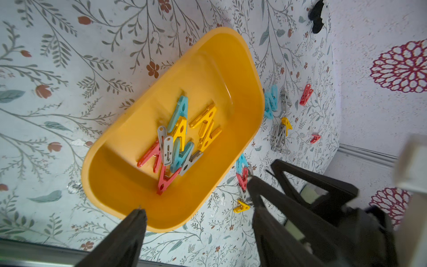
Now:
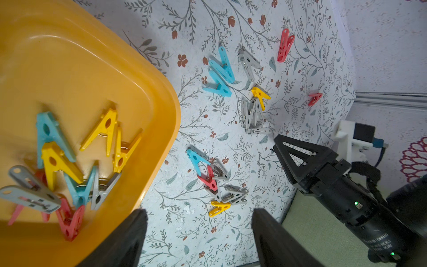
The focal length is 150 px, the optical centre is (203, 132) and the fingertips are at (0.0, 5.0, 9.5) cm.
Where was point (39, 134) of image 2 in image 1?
[179, 109]
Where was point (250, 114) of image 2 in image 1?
[278, 136]
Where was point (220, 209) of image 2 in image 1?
[242, 208]
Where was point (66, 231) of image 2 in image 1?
[161, 185]
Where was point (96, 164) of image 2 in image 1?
[191, 141]
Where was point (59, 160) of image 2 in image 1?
[184, 129]
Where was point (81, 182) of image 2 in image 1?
[182, 150]
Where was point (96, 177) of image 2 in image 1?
[191, 150]
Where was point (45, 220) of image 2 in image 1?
[152, 172]
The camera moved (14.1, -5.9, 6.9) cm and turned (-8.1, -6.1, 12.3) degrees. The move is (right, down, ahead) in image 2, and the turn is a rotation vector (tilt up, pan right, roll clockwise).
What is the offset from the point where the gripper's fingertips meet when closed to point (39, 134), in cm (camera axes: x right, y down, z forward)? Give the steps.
Same point in image 1: (179, 109)
Lens distortion: small
With the camera's turn undone = (179, 109) rotated by (8.1, 6.1, -12.3) degrees = (188, 91)
Disparity in x = 188 - 39 = 149 px
Pixels from centre = 188 - 203 = -15 px
Depth = (focal length * move right - pixels from centre * move ahead) / disparity = (150 * 14.1 - (-15) * 6.9) / 149 = (2115 - (-103.5)) / 149 = 2218.5 / 149 = 14.9 cm
Right of the camera = (x - centre x) * depth / focal length = (39 - 203) * 14.9 / 150 = -16.3 cm
Down from the camera = (y - centre y) * depth / focal length = (134 - 132) * 14.9 / 150 = 0.2 cm
Offset = (right, down, depth) - fingertips = (-16.3, 0.2, 14.9) - (0.0, 5.0, 9.5) = (-16.3, -4.8, 5.4) cm
Is that point where the fingertips would close? no
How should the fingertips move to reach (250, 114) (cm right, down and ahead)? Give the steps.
Same point in image 1: (278, 136)
Lens distortion: small
With the camera's turn undone = (278, 136) rotated by (8.1, 6.1, -12.3) degrees = (297, 95)
Disparity in x = 297 - 250 = 47 px
Pixels from centre = 297 - 203 = 94 px
Depth = (focal length * move right - pixels from centre * move ahead) / disparity = (150 * 14.1 - 94 * 6.9) / 47 = (2115 - 648.6) / 47 = 1466.4 / 47 = 31.2 cm
Right of the camera ≈ 9.9 cm
Down from the camera ≈ -3.5 cm
Offset = (right, down, depth) - fingertips = (9.9, -3.5, 31.2) - (0.0, 5.0, 9.5) = (9.9, -8.5, 21.7) cm
Is that point where the fingertips would close? no
